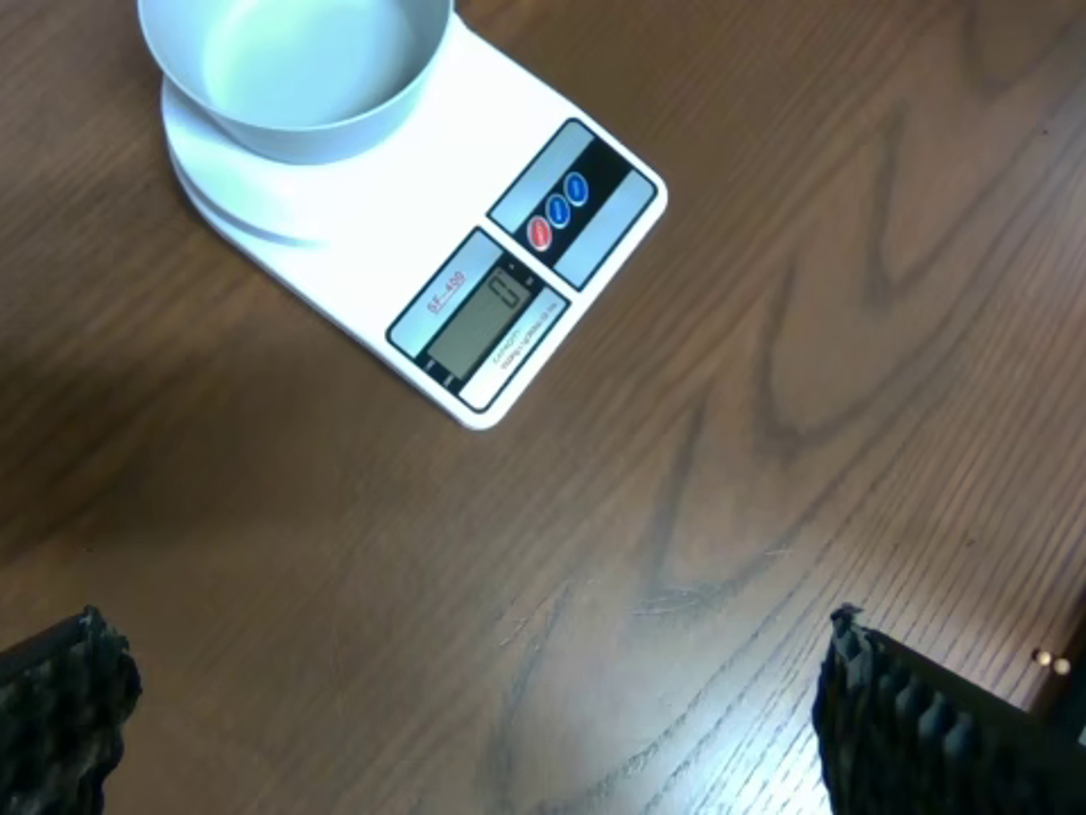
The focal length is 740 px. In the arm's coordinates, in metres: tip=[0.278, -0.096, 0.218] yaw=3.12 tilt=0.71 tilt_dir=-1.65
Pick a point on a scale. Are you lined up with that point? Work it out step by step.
Scale: at (453, 238)
Spot straight below the gripper: (451, 619)
Error right in the picture ≈ -0.002 m
Error up in the picture ≈ 0.165 m
Picture right, in the arm's axes = (cos(yaw), sin(yaw)) = (cos(3.12), sin(3.12)) = (-1.000, 0.022)
Picture up, in the arm's axes = (-sin(yaw), cos(yaw)) = (-0.022, -1.000)
Move = error right · picture right + error up · picture up = -0.002 · (-1.000, 0.022) + 0.165 · (-0.022, -1.000) = (-0.002, -0.165) m
Target = tip + move = (0.278, -0.096) + (-0.002, -0.165) = (0.276, -0.261) m
Length of the move = √((-0.002)² + (-0.165)²) = 0.165 m
Lined up (within 0.02 m)? 0.165 ≥ 0.02, so no
